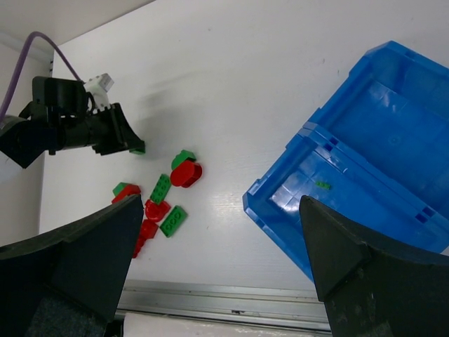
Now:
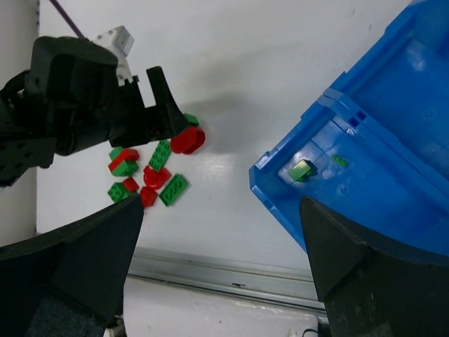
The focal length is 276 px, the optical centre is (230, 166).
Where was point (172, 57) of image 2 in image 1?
[171, 102]
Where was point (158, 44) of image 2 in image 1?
[158, 92]
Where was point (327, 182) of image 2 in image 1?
hidden
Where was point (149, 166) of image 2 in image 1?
[150, 199]
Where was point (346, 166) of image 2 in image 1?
[329, 189]
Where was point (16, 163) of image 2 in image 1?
moved
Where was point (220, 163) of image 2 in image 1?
[216, 194]
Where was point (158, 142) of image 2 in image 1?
[158, 177]
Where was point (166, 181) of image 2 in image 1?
[166, 213]
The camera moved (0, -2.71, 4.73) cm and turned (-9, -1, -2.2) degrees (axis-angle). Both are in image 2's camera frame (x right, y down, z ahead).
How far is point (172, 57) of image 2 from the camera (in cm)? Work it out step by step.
Same point in image 1: (171, 102)
Lens distortion: small
Without the rotation = (171, 102) rotated by (9, 1, 2.2) degrees = (177, 52)
Shift in x = 177 - 172 = 5 px, too small to triangulate
Depth ≈ 56.2 cm
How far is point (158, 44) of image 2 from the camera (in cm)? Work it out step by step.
Same point in image 1: (158, 92)
Lens distortion: small
Without the rotation = (158, 92) rotated by (9, 1, 2.2) degrees = (163, 41)
Shift in x = 163 - 158 = 5 px, too small to triangulate
Depth ≈ 58.0 cm
